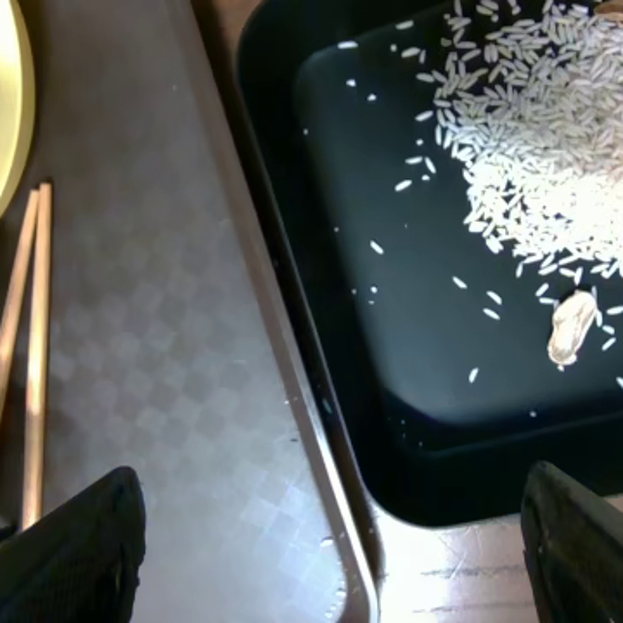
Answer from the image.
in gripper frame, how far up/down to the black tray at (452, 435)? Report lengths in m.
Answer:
0.070 down
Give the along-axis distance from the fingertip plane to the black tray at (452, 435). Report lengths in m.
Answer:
0.114
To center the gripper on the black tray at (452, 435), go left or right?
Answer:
right
